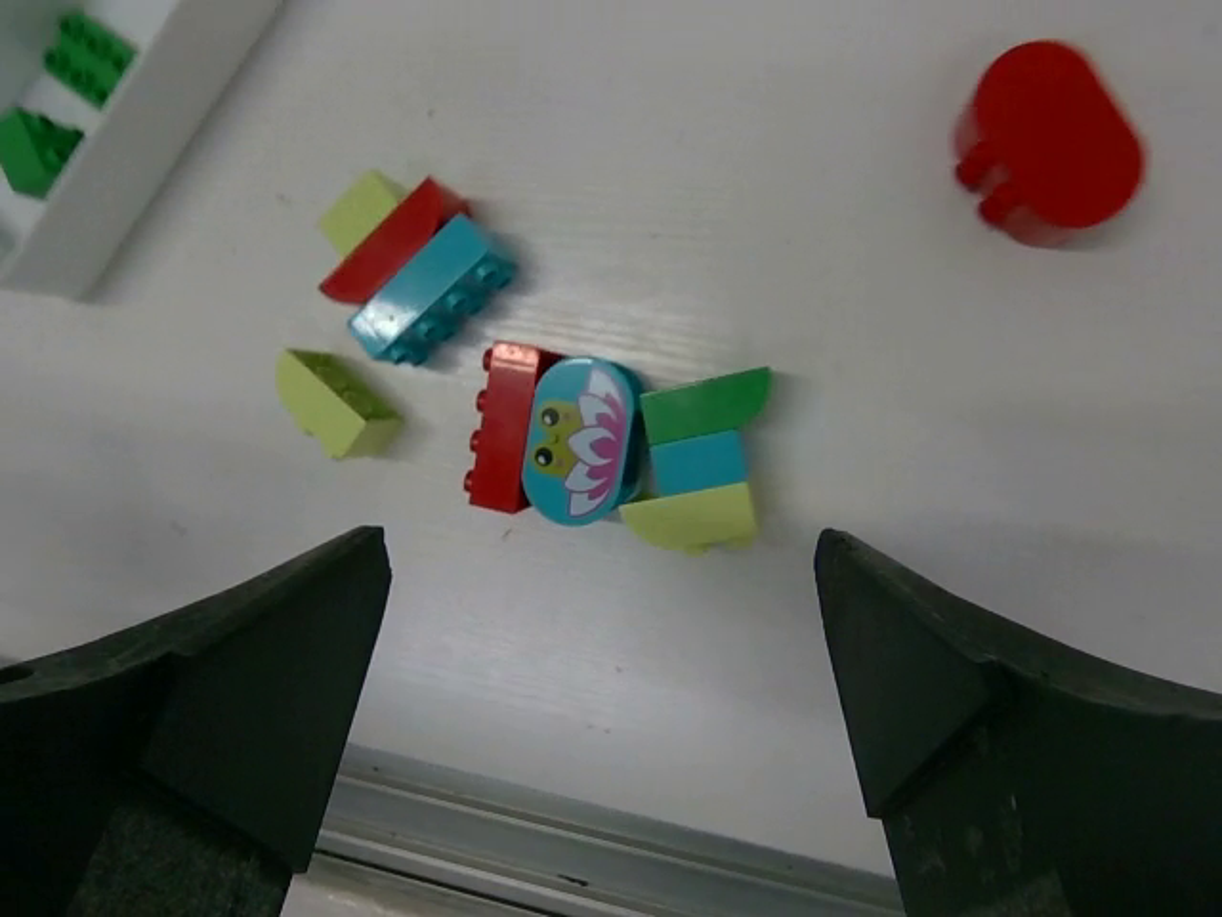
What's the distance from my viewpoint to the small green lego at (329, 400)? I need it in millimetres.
296
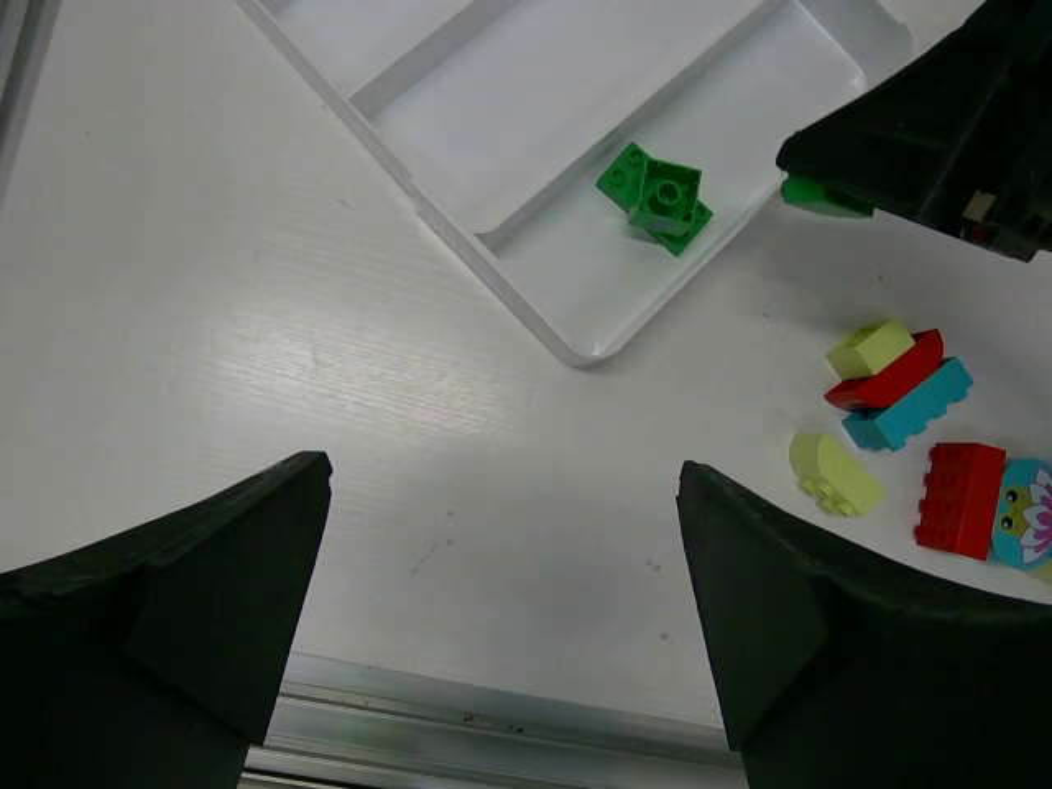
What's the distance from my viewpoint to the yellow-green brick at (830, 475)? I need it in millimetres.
348
